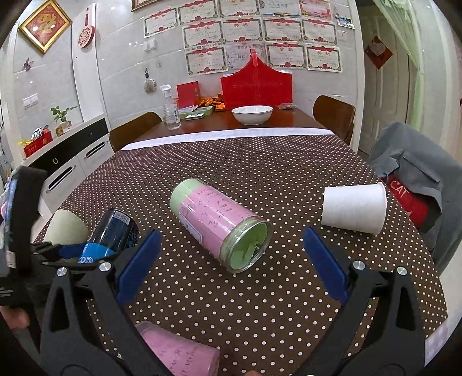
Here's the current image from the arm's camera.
<question>Slicing the image top to bottom at a point between the white paper cup at (357,208) and the can at (225,227), would the can at (225,227) be in the right or left half?
[a] right [b] left</question>
<answer>b</answer>
<question>Would the white paper cup at (357,208) have to shift left in the image to move horizontally toward the can at (225,227)?
[a] yes [b] no</question>
<answer>a</answer>
